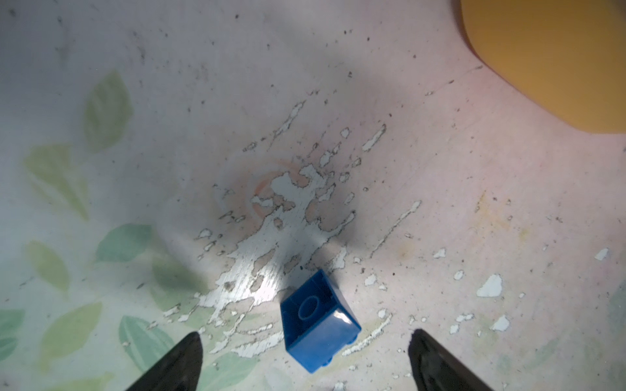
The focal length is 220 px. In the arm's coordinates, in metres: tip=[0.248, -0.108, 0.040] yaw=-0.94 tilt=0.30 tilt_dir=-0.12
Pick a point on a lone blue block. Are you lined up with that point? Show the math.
Lone blue block: pixel (318, 322)
Spot straight below the gripper: (298, 324)
Gap right in the image ~ 0.008 m
Gap up in the image ~ 0.004 m
Image right, in the arm's axes = (cos(yaw), sin(yaw)) = (cos(-0.94), sin(-0.94)) = (0.590, -0.808)
Image up, in the arm's axes = (-sin(yaw), cos(yaw)) = (0.808, 0.590)
Move = gap right * image right + gap up * image up = 0.008 * (0.590, -0.808) + 0.004 * (0.808, 0.590) = (0.008, -0.004) m
New position = tip + move = (0.248, -0.108) + (0.008, -0.004) = (0.256, -0.112) m
Distance to move = sqrt(0.008**2 + (-0.004)**2) = 0.009 m
Lined up (within 0.02 m)? 0.009 < 0.02, so yes
